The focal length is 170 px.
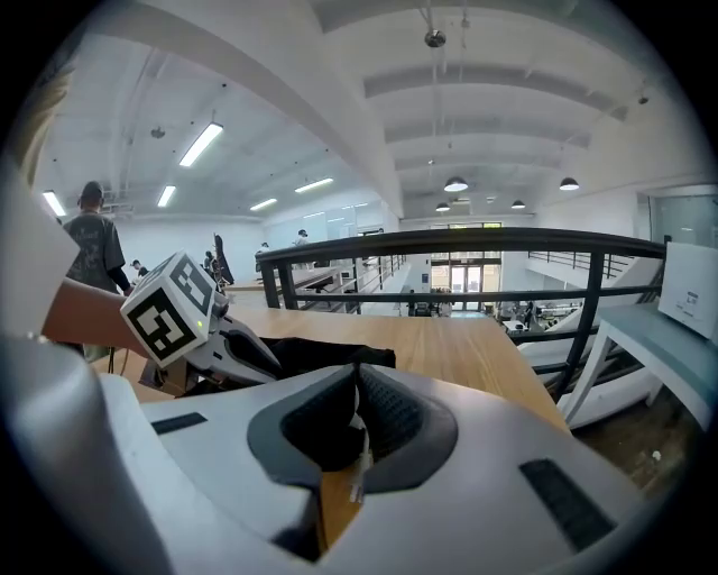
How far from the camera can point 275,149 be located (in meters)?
3.422

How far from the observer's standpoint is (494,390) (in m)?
0.198

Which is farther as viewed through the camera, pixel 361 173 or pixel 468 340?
pixel 361 173

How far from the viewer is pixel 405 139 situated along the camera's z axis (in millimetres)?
3268

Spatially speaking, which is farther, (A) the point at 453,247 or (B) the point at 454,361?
(A) the point at 453,247

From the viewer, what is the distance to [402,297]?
630 mm

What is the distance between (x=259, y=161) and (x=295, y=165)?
108.7cm

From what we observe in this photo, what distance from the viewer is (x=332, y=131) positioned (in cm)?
137.8

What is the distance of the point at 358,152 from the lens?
1.974 m

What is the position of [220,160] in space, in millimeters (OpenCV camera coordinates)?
(-3526, -3184, 3064)

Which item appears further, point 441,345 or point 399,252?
point 399,252

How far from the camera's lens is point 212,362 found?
0.129m

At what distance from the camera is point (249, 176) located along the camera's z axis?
4.385 meters

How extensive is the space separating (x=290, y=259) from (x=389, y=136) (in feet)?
14.659

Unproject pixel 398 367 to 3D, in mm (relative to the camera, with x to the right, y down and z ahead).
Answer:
(78, 159, 296)

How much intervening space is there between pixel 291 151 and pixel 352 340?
5153 millimetres

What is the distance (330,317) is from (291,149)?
4955 mm

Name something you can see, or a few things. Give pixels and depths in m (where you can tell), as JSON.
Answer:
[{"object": "dark curved metal railing", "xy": [472, 238], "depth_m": 0.475}, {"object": "thin pale strip", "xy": [364, 465]}]
